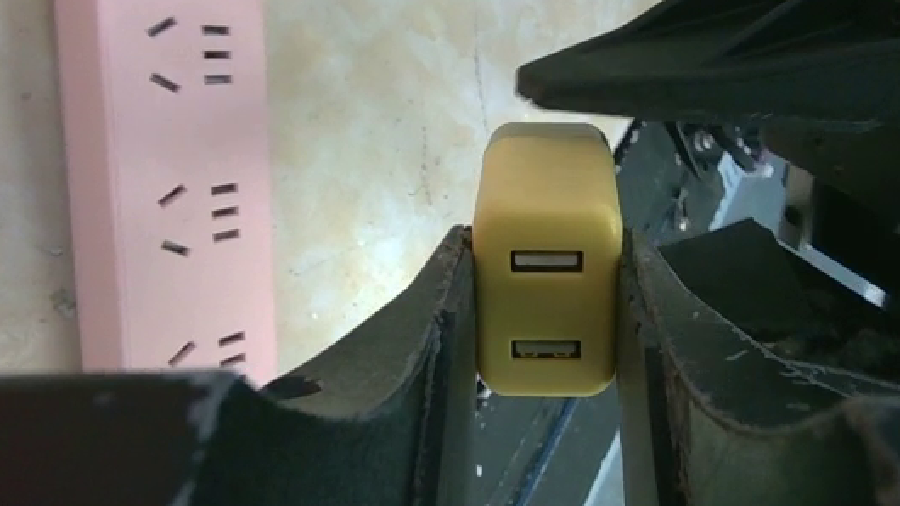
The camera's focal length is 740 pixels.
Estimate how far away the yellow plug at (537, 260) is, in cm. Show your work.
True size ~ 2.5 cm
Edge pixels: (474, 260), (618, 260)
Size in the image = 618 - 474 = 144 px
Depth = focal length * true size / size in the image = 740 * 2.5 / 144 = 12.8 cm
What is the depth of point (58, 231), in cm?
19.0
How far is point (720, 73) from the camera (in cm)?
13.9
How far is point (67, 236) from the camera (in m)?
0.192
